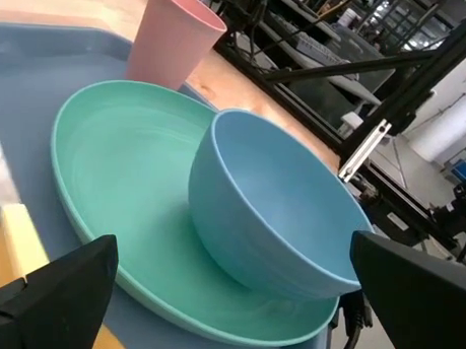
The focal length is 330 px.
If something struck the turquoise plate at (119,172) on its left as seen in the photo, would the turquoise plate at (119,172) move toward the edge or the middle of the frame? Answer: the middle
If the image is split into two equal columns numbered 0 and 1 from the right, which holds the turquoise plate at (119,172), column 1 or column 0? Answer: column 1
